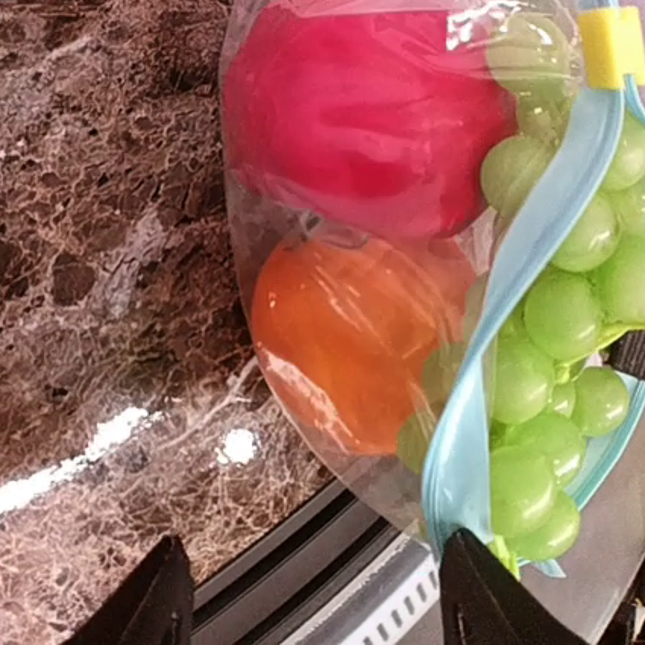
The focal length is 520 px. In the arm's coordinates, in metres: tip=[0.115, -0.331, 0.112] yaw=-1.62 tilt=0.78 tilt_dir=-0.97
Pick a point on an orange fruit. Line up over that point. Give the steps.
Orange fruit: at (343, 342)
Where the gripper would land: (139, 442)
Offset right in the image: about 0.024 m
Offset up in the image: about 0.041 m
Image right, in the arm's axes = (cos(yaw), sin(yaw)) = (cos(-1.62), sin(-1.62)) = (-0.049, -0.999)
Image up, in the arm's axes = (-sin(yaw), cos(yaw)) = (0.999, -0.049)
Move = offset right * image right + offset up * image up = 0.024 * (-0.049, -0.999) + 0.041 * (0.999, -0.049) = (0.040, -0.026) m
Target = tip + move = (0.115, -0.331) + (0.040, -0.026) = (0.155, -0.357) m
Distance to move = sqrt(0.040^2 + (-0.026)^2) = 0.048 m
Lined up before the move (within 0.02 m)? 0.048 >= 0.02, so no
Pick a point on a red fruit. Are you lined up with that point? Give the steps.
Red fruit: at (357, 113)
Where the gripper would land: (139, 442)
Offset right in the image: about 0.016 m
Offset up in the image: about 0.091 m
Image right, in the arm's axes = (cos(yaw), sin(yaw)) = (cos(-1.62), sin(-1.62)) = (-0.049, -0.999)
Image up, in the arm's axes = (-sin(yaw), cos(yaw)) = (0.999, -0.049)
Move = offset right * image right + offset up * image up = 0.016 * (-0.049, -0.999) + 0.091 * (0.999, -0.049) = (0.090, -0.020) m
Target = tip + move = (0.115, -0.331) + (0.090, -0.020) = (0.205, -0.351) m
Distance to move = sqrt(0.090^2 + (-0.020)^2) = 0.092 m
Lined up (within 0.02 m)? 0.092 >= 0.02, so no
